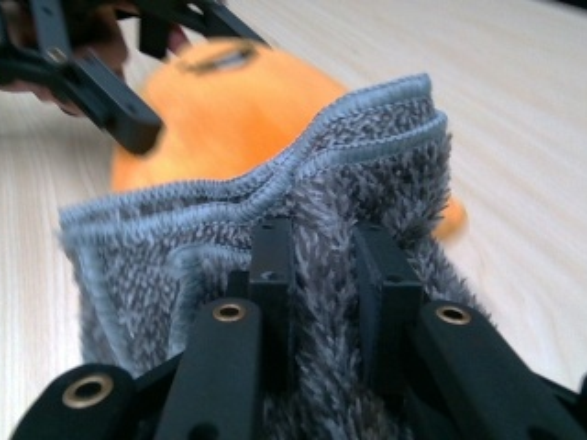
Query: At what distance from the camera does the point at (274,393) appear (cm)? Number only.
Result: 7.4
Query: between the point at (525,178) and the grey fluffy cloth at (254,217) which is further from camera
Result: point at (525,178)
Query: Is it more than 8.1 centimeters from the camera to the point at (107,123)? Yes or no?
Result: yes
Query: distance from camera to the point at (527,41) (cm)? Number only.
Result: 39.5
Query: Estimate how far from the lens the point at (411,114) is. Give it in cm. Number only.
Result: 9.7
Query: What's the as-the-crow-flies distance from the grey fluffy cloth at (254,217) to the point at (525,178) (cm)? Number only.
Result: 21.7
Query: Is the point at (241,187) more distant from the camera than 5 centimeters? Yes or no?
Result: yes
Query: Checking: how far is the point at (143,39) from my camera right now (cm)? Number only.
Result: 22.4
